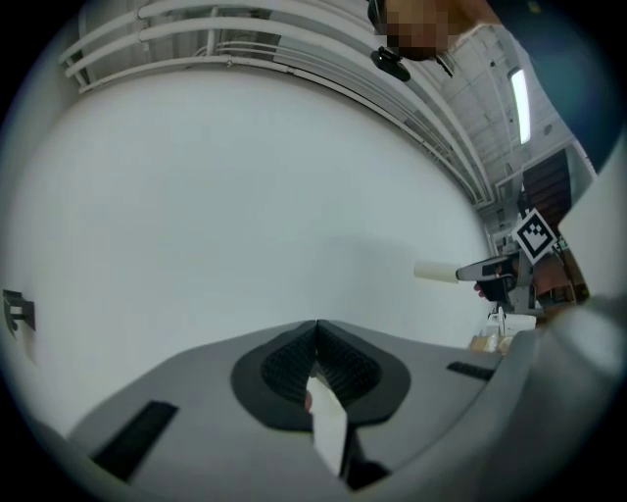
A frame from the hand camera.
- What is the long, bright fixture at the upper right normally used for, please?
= Lighting the room
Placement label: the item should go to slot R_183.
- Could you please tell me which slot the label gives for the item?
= Slot R_183
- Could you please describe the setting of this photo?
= It is an indoor space with a large plain white surface and a bright strip light overhead.
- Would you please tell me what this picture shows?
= A wide fisheye view shows a gripper in front of a large white surface, with white pipes or rails along the top, a black-and-white square marker and a pale cylindrical object on the right, and a person partly in view.
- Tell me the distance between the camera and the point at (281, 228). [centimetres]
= 35.6
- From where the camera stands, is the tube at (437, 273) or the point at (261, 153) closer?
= tube at (437, 273)
